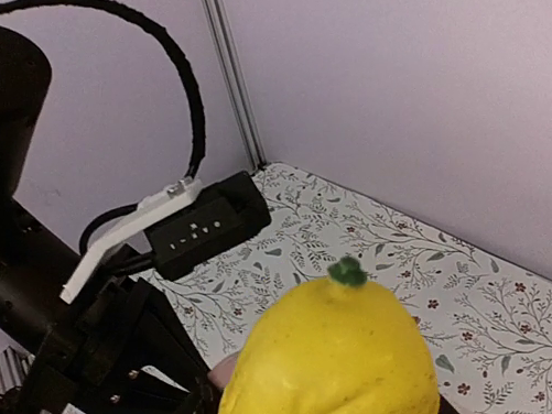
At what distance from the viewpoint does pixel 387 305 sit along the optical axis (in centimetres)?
7.4

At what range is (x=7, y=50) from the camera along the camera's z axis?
115 mm

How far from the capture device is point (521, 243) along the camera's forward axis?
0.502m

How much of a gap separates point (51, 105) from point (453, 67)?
25.08 inches

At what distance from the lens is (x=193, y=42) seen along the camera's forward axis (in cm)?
71.1

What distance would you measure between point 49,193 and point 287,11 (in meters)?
0.534

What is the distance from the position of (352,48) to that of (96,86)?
45.0 cm

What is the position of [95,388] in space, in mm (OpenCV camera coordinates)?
(-87, 84, 150)

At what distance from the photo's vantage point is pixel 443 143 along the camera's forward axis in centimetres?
52.2

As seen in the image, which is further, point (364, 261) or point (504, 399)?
point (364, 261)

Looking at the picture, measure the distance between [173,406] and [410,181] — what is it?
0.548 metres

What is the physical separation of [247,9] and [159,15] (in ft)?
0.562

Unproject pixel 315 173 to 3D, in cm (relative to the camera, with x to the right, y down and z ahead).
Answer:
(8.6, -7.3, 81.5)

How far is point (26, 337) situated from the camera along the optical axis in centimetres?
14.1

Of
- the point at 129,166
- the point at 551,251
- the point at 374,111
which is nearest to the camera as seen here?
the point at 551,251

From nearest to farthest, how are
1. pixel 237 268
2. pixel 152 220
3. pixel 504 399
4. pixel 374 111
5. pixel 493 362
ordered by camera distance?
pixel 152 220 → pixel 504 399 → pixel 493 362 → pixel 374 111 → pixel 237 268

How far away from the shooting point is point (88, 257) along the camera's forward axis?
14.2 cm

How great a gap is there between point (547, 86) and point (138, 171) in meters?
0.713

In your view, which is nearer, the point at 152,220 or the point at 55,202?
the point at 152,220

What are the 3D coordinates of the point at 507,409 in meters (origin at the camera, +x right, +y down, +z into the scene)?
(0.284, 0.255, 0.358)

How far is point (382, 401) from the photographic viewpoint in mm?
62

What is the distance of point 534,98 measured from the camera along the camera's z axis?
370 millimetres

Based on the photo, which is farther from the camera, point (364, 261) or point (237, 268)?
point (237, 268)
